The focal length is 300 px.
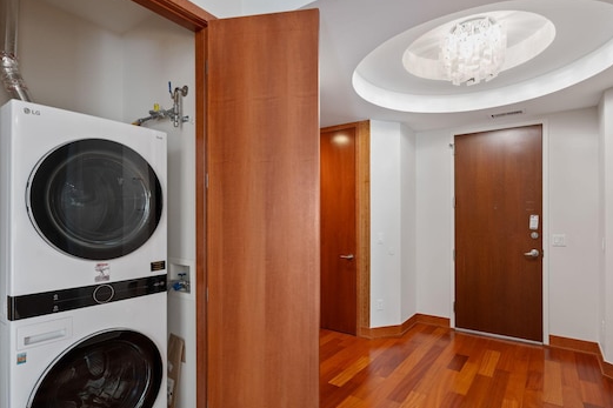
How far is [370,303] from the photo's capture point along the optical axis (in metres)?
3.22

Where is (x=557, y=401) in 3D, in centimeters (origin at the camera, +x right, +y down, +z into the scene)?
(179, 141, 201)

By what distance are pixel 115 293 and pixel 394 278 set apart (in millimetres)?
2693

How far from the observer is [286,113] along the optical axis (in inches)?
53.9

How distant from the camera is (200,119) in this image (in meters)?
1.53

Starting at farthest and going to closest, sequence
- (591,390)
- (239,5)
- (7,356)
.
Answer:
(591,390)
(239,5)
(7,356)

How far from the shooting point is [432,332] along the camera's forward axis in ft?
11.0

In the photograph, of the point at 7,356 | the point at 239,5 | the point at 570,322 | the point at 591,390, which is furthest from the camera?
the point at 570,322

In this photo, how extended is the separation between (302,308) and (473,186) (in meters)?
2.84

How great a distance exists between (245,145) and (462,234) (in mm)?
2936

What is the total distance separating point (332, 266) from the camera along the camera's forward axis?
3.47 m

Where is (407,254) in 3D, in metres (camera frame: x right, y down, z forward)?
(1.20, 0.60, 3.46)

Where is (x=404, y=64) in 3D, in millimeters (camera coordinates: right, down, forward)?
(803, -1135, 2467)

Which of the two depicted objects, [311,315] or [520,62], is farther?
[520,62]

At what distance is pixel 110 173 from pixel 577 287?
12.8ft

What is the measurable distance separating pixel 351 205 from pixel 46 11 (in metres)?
2.80

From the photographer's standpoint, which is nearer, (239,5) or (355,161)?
(239,5)

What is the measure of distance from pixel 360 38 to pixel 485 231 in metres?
2.58

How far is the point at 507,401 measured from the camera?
6.63 feet

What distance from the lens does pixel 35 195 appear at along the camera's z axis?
1200 mm

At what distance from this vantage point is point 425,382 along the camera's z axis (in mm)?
2289

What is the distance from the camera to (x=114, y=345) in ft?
4.52

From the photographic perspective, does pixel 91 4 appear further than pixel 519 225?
No
